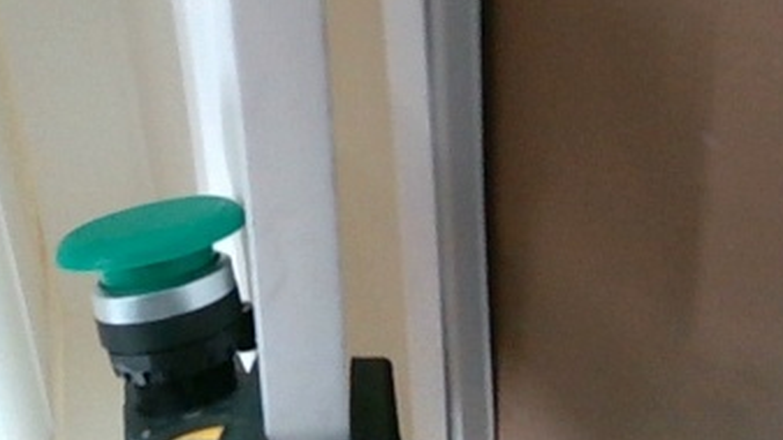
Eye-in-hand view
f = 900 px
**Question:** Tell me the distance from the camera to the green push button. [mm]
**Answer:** About 162 mm from the camera.

